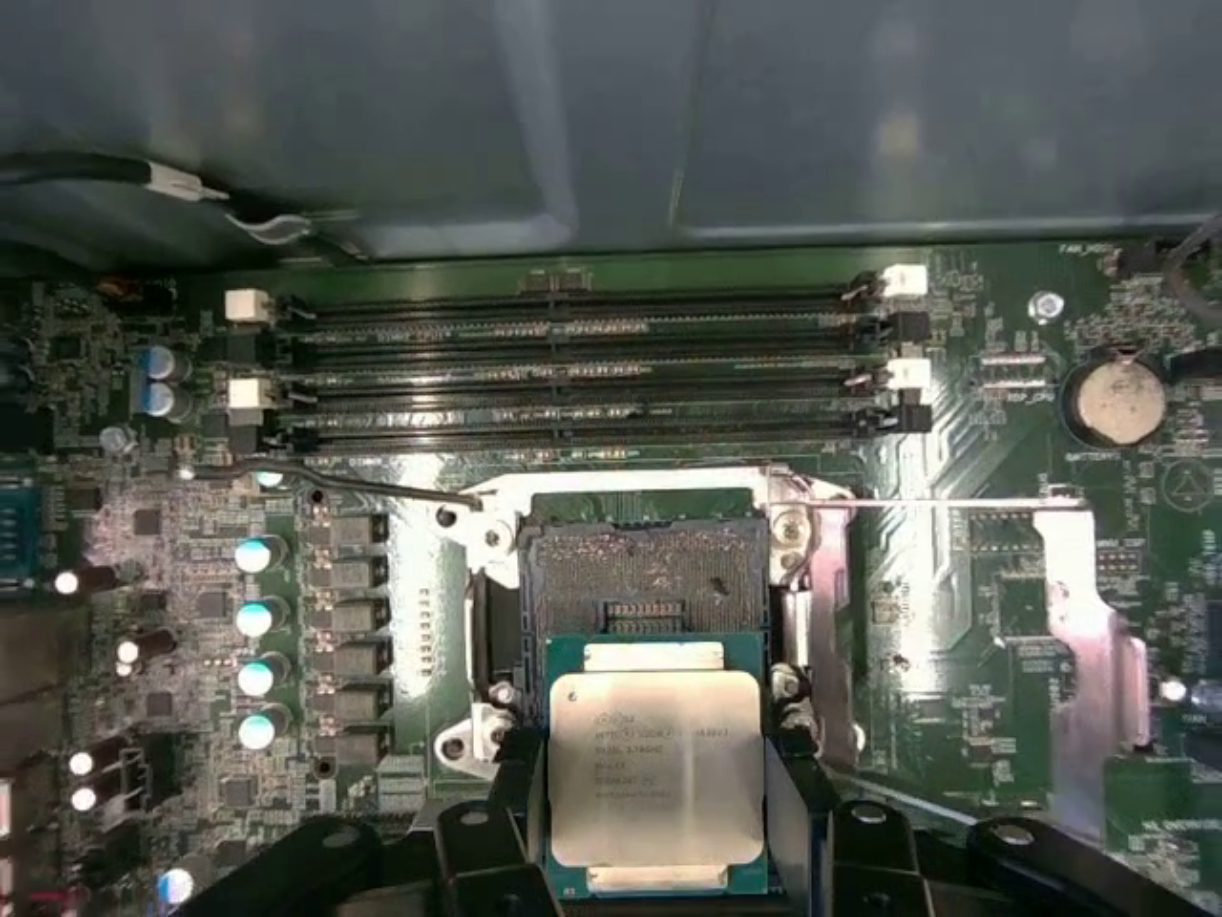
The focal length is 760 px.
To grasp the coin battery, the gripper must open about 2.3 cm.
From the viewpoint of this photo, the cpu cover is 17.2 cm away.
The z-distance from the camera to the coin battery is 17.5 cm.
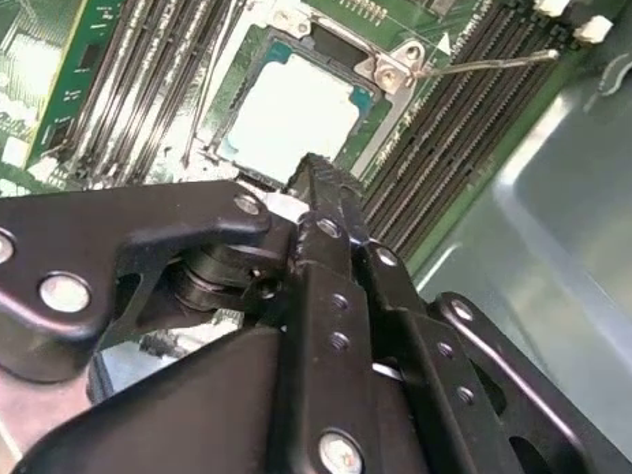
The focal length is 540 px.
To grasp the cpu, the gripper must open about 4.3 cm.
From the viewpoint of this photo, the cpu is 21.7 cm away.
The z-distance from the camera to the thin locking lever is 21.3 cm.
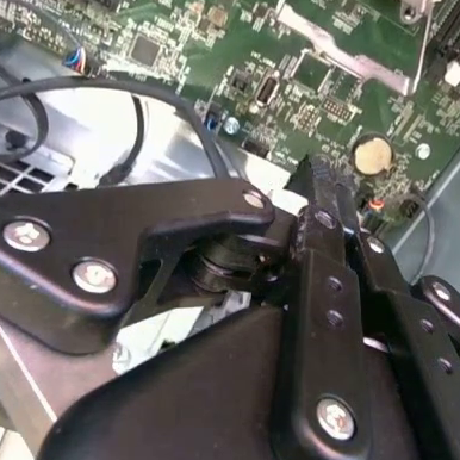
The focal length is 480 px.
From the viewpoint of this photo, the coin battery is 24.2 cm away.
